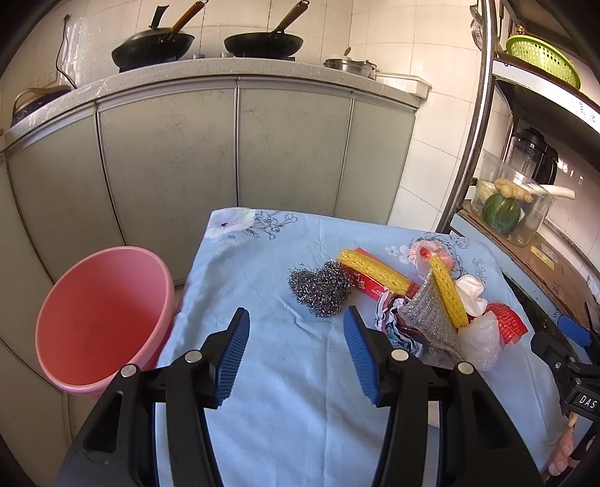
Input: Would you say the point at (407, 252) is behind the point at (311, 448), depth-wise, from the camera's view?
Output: Yes
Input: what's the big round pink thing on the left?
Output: a plastic bucket or bin
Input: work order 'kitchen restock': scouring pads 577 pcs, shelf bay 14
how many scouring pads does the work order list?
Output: 577 pcs
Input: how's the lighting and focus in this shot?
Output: it's evenly lit and fairly sharp, with some wide-angle distortion.
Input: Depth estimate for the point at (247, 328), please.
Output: 4.5in
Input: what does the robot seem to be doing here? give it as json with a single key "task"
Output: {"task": "sorting or clearing assorted items off a cloth-covered table"}
